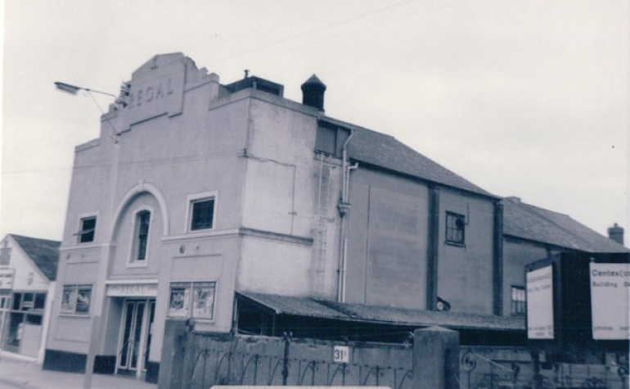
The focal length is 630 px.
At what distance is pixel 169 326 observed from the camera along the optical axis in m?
14.4

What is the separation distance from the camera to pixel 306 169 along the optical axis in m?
21.1

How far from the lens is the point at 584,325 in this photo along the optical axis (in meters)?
8.55

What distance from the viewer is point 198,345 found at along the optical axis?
46.3 feet

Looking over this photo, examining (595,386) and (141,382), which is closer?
(595,386)

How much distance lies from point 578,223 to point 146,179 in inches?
1124

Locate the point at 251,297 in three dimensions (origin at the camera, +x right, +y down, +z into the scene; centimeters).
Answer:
(-182, 295, 1816)

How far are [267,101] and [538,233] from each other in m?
17.4

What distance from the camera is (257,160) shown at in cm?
1977

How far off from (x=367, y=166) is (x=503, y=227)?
9175mm

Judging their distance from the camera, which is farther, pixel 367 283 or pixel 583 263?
pixel 367 283

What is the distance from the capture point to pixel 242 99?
20.0m

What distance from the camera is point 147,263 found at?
2266 cm

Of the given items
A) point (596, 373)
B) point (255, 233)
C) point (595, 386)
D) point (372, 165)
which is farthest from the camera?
point (372, 165)

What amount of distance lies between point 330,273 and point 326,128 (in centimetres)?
501

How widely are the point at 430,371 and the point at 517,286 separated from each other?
2154cm

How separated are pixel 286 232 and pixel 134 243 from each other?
22.4 ft

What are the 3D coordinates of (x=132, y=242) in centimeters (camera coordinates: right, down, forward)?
(-679, 180, 2367)

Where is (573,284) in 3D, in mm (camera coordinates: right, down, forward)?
(3517, 1226, 8641)

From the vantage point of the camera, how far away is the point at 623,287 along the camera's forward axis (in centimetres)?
854

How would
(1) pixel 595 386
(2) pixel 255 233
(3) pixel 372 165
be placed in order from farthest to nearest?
(3) pixel 372 165
(2) pixel 255 233
(1) pixel 595 386

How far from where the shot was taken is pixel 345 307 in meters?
20.3

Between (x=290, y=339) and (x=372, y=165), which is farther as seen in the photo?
(x=372, y=165)
